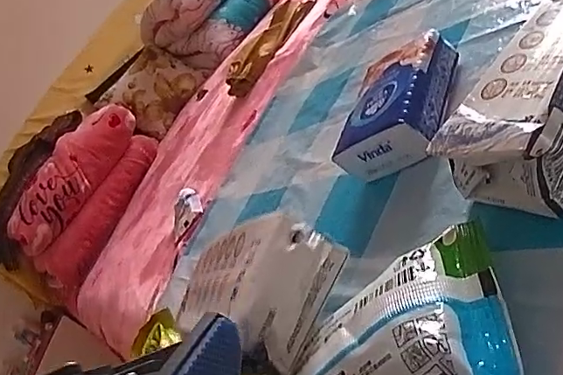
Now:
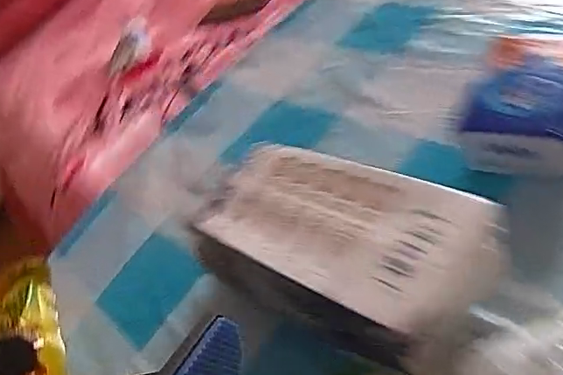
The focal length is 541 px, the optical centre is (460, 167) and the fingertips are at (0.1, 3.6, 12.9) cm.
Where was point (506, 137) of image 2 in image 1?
[364, 143]
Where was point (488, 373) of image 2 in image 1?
[333, 329]
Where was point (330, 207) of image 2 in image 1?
[221, 269]
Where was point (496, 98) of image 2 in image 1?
[357, 116]
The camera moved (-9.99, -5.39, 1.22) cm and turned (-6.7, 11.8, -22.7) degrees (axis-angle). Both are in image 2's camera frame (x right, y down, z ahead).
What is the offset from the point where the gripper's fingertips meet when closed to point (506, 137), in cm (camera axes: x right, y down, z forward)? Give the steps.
Same point in image 1: (364, 143)
Lens distortion: small
Without the rotation = (364, 143) rotated by (6.7, -11.8, 22.7) degrees = (275, 16)
Disparity in x = 275 - 506 = -231 px
Pixels from centre = 275 - 460 = -185 px
Depth = (focal length * move right - pixels from centre * move ahead) / disparity = (541 * (-9.99) - (-185) * 1.22) / (-231) = (-5404.59 - (-225.7)) / (-231) = -5178.89 / (-231) = 22.4 cm
Right of the camera = (x - centre x) * depth / focal length = (506 - 460) * 22.4 / 541 = 1.9 cm
Down from the camera = (y - centre y) * depth / focal length = (137 - 167) * 22.4 / 541 = -1.2 cm
Offset = (right, down, depth) - fingertips = (1.9, -1.2, 22.4) - (0.1, 3.6, 12.9) = (1.8, -4.8, 9.5) cm
If I closed now, would that point be between the fingertips? no
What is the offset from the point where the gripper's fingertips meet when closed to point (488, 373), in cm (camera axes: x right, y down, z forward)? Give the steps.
Same point in image 1: (333, 329)
Lens distortion: small
Without the rotation = (333, 329) rotated by (6.7, -11.8, 22.7) degrees = (170, 187)
Disparity in x = 170 - 488 = -318 px
Pixels from centre = 170 - 460 = -290 px
Depth = (focal length * move right - pixels from centre * move ahead) / disparity = (541 * (-9.99) - (-290) * 1.22) / (-318) = (-5404.59 - (-353.8)) / (-318) = -5050.79 / (-318) = 15.9 cm
Right of the camera: about 0.9 cm
Down from the camera: about 6.4 cm
Offset = (right, down, depth) - fingertips = (0.9, 6.4, 15.9) - (0.1, 3.6, 12.9) = (0.8, 2.8, 3.0) cm
If I closed now, would that point be between the fingertips? no
